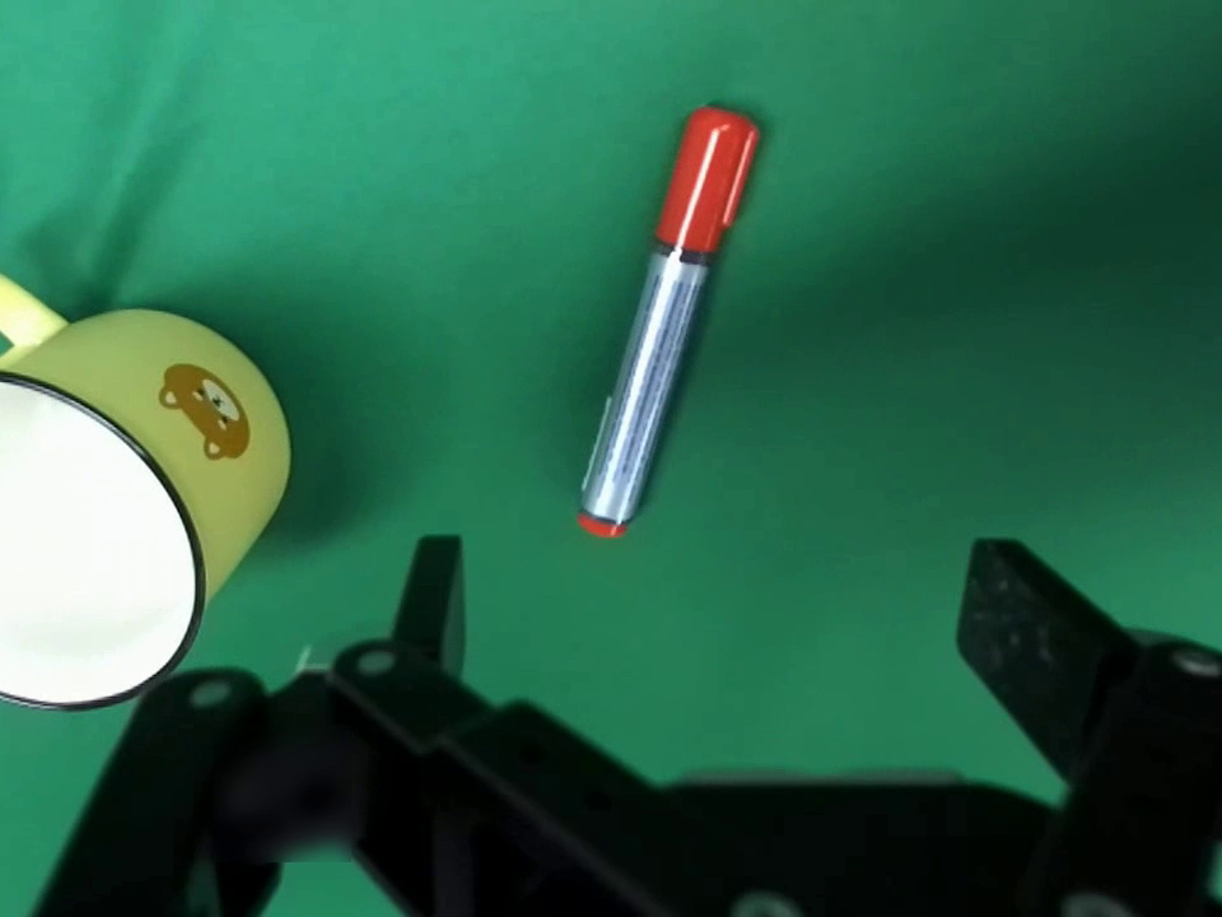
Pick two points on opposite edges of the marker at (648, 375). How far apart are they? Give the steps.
Real size ≈ 12.8 cm
Edges: (600, 535), (728, 111)
Size in the image = √((728 − 600)² + (535 − 111)²) = 443 px
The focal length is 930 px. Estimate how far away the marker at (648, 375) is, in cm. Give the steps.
Depth = focal length × real size / size in the image = 930 × 12.8 / 443 = 26.9 cm
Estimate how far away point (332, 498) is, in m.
0.315
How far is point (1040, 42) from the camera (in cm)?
24.1
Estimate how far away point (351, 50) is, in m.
0.259
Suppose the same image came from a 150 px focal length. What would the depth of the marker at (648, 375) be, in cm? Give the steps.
Depth = focal length × real size / size in the image = 150 × 12.8 / 443 = 4.3 cm
